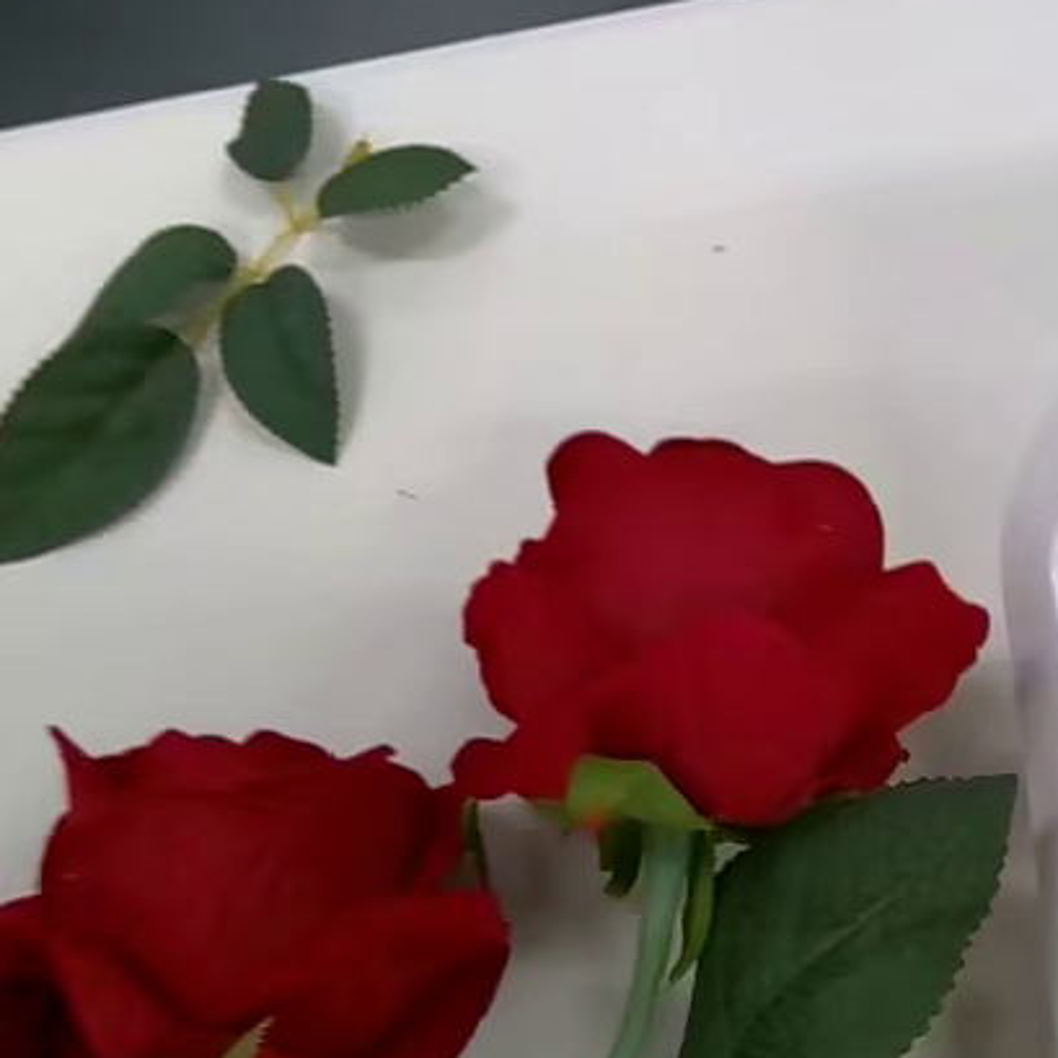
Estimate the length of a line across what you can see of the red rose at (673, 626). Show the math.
Actual size: about 8.3 cm
Edge pixels: (469, 605), (974, 658)
Apparent size = sqrt((974 - 469)^2 + (658 - 605)^2) = 508 px
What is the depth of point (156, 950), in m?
0.153
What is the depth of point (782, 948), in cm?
15.6
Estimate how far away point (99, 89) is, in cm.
32.7
